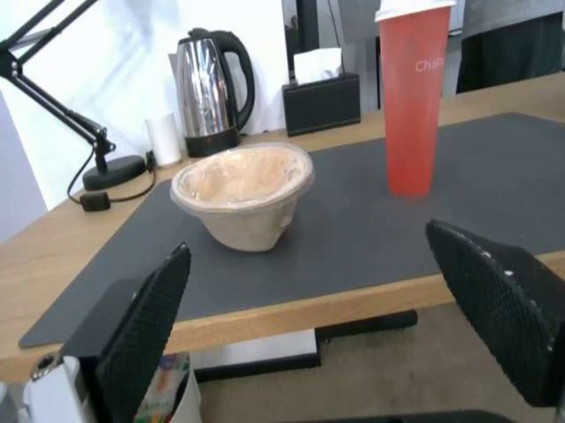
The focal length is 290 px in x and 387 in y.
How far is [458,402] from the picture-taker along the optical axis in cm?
109.3

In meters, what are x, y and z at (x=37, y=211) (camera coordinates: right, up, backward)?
(-0.816, 0.012, -0.958)

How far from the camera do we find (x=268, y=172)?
400 millimetres

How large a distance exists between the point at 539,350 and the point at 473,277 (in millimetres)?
25

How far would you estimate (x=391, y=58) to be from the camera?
342 millimetres

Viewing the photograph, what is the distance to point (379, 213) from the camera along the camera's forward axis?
372mm

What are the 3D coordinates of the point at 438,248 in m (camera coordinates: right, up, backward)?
(0.062, -0.010, -0.115)

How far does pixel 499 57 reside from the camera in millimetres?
1106

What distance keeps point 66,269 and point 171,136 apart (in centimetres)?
38.7

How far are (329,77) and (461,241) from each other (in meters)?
0.753

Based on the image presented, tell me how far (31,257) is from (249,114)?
54.7 cm

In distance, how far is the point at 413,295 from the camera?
0.859 ft

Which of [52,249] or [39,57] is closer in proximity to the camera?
[52,249]

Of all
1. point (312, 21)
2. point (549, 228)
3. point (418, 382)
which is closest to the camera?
point (549, 228)

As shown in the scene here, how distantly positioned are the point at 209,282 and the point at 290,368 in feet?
3.606

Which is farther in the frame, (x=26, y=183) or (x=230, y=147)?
(x=26, y=183)

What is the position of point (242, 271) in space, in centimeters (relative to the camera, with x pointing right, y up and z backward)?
(-4.5, -4.6, -32.2)

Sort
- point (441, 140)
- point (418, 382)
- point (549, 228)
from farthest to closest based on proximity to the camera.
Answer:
point (418, 382) > point (441, 140) > point (549, 228)

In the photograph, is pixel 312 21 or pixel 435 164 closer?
pixel 435 164

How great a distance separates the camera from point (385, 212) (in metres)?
0.369

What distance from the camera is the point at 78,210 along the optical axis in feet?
1.959

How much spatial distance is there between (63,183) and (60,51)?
315 mm

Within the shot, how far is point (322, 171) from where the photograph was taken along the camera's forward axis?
53.0 centimetres
